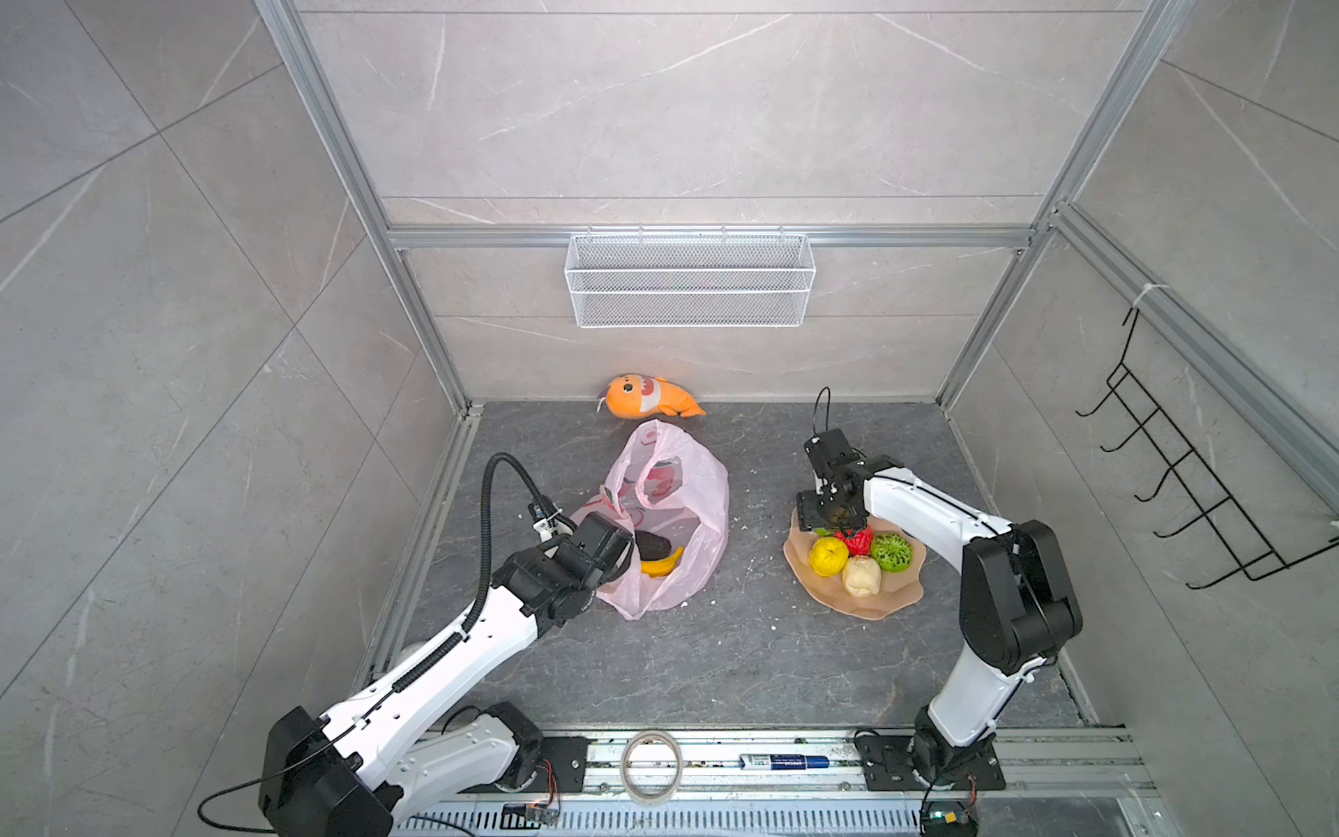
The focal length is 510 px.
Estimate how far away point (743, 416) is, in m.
1.205
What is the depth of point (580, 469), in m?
1.100
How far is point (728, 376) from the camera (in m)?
1.209
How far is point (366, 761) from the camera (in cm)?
39.6
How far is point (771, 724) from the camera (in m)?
0.793
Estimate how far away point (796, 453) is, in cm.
113.8
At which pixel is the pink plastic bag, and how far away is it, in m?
(674, 493), 0.840 m
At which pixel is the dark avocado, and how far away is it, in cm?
(651, 546), 93.3 cm
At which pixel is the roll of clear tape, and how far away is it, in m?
(649, 733), 0.761 m
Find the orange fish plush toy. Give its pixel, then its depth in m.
(630, 397), 1.121 m
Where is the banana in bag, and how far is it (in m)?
(655, 566), 0.935 m
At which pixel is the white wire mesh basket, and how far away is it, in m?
(763, 288), 0.899 m
